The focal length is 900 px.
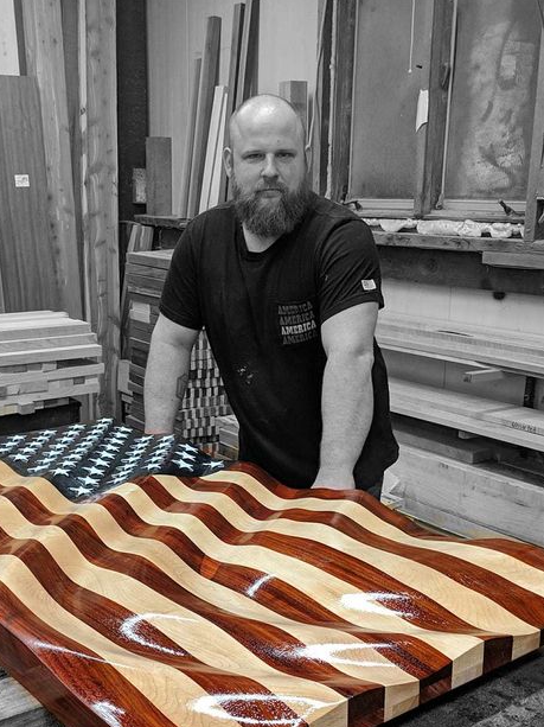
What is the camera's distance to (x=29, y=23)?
5.59 m

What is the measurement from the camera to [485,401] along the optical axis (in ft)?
12.1

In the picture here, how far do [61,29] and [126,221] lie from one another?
1234 millimetres

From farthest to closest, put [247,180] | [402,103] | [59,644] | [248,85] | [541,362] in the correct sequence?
[248,85]
[402,103]
[541,362]
[247,180]
[59,644]

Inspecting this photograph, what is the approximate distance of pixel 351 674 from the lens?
118 cm

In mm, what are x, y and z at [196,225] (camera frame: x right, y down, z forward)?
(-222, -397, 2652)

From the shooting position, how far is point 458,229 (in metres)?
3.72

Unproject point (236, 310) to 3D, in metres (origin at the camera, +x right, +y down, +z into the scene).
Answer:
(-0.10, -0.15, 2.55)

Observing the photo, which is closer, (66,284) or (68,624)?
(68,624)

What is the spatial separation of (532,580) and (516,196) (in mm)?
2619

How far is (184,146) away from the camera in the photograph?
5.83 m

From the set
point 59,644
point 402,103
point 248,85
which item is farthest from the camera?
point 248,85

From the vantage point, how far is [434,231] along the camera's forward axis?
3.82m

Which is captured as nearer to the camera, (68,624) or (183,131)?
(68,624)

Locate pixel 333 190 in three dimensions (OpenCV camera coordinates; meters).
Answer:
(0.29, -0.81, 4.35)

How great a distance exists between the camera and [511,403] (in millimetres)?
3687

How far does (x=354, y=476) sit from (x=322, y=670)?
128cm

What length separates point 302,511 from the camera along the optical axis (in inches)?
67.3

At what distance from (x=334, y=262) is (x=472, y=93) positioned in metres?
1.84

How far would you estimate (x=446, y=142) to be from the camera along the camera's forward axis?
3973 millimetres

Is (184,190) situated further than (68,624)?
Yes

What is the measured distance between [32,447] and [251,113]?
3.37 feet

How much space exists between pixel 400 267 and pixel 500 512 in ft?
4.52
